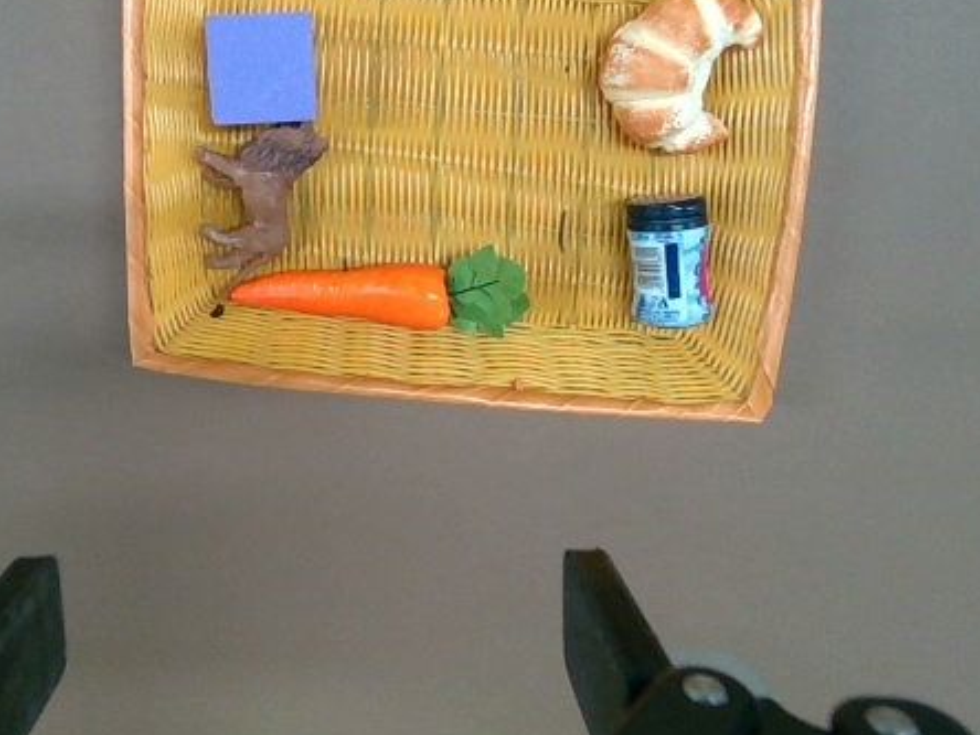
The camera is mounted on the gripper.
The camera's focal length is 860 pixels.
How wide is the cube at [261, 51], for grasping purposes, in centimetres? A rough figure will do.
The cube at [261, 51]: about 6 centimetres.
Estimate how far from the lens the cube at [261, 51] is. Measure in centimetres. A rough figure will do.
48 centimetres from the camera.
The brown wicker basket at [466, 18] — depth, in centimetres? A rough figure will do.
Looks like 53 centimetres.
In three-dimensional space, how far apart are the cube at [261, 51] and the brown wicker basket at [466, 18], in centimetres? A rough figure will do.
That's roughly 14 centimetres.
